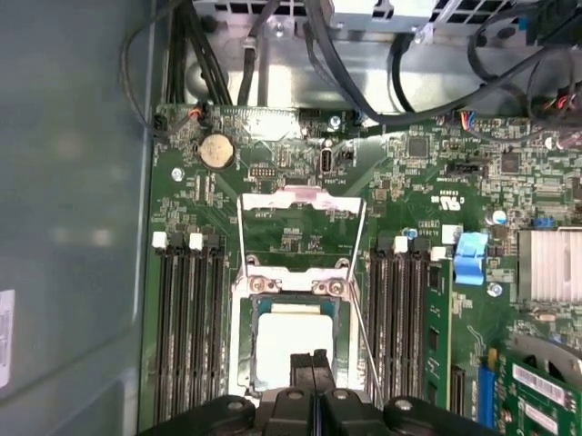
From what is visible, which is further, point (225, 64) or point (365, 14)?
point (225, 64)

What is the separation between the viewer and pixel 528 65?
0.205m

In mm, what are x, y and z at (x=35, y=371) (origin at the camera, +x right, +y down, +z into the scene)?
(-89, 52, 125)

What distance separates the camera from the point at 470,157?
0.728 feet

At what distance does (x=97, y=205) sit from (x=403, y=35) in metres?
0.209

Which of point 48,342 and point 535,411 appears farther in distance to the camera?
point 535,411

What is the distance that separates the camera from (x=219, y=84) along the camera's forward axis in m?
0.233

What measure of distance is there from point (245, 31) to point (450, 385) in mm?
256

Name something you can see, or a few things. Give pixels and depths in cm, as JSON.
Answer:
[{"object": "socket", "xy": [245, 362], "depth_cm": 21.2}, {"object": "green board", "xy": [392, 195], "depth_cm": 22.0}, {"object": "cover", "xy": [301, 193], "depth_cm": 21.8}, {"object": "chip", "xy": [289, 338], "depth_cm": 20.6}]

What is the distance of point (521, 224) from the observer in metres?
0.220

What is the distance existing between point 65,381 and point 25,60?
0.390ft

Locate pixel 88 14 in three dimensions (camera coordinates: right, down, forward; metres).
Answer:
(-0.084, -0.087, 0.149)

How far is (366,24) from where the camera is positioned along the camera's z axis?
0.149 metres

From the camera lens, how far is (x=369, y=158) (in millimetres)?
221

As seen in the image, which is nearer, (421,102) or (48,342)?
(48,342)

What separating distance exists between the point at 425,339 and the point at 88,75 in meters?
0.216

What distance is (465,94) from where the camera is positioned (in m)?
0.238

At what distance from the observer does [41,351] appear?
0.419 ft
